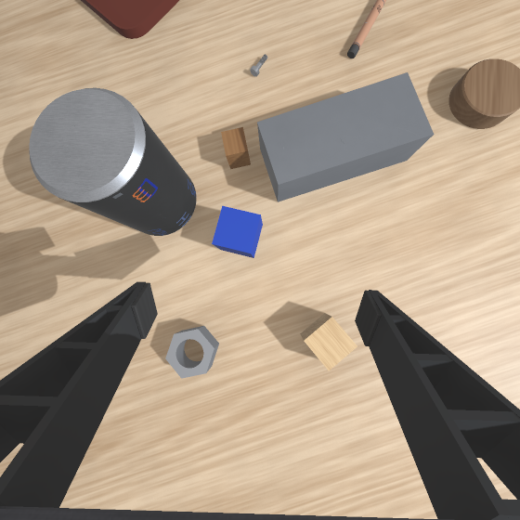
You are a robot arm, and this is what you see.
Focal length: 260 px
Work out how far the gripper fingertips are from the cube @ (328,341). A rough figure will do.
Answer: about 12 cm
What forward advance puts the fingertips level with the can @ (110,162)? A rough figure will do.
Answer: about 7 cm
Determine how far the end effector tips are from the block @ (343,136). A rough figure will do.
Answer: about 17 cm
